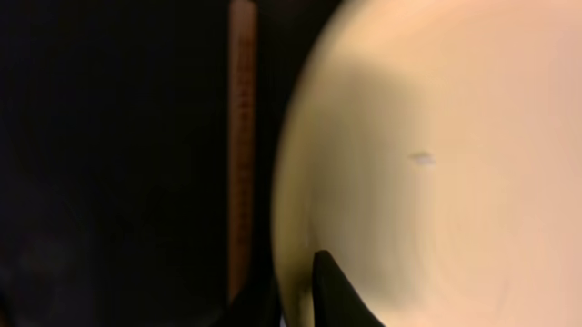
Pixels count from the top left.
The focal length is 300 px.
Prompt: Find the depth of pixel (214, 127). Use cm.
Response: 9.0cm

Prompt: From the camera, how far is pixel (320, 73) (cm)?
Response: 9.3cm

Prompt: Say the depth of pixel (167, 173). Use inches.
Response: 3.5in

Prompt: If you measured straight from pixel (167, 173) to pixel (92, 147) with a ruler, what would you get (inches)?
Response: 0.9in

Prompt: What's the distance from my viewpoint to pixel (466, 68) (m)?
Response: 0.101m

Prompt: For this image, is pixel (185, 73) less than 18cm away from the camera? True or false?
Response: True

